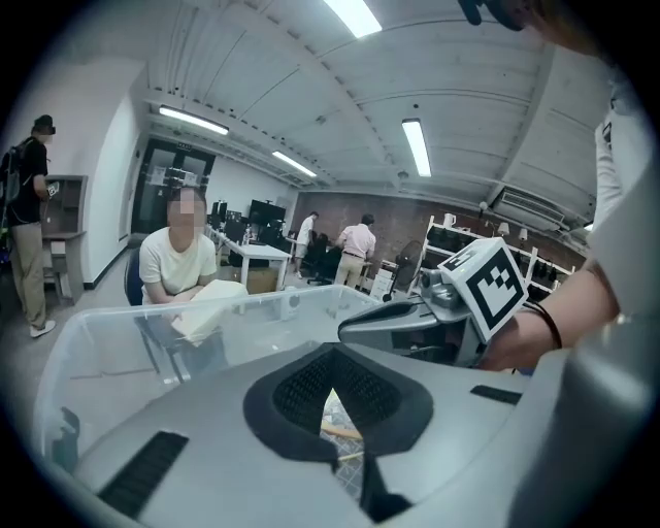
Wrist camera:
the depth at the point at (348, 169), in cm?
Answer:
314.5 centimeters
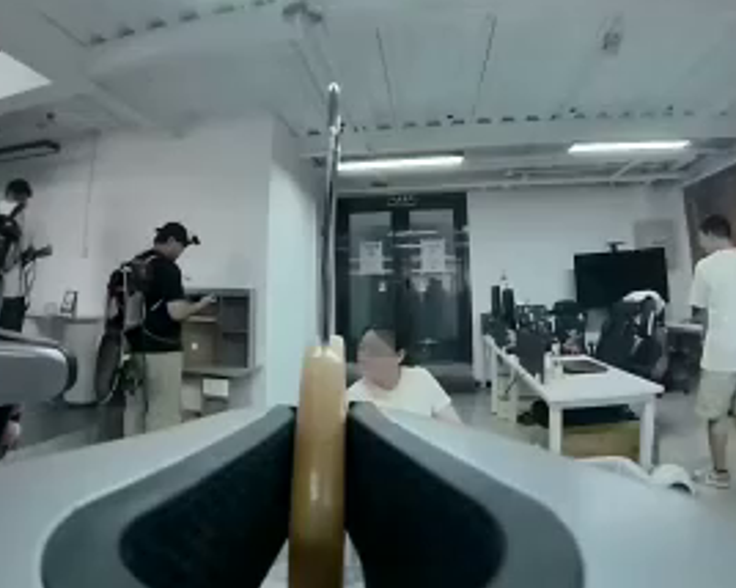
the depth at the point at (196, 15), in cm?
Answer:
174.9 centimeters
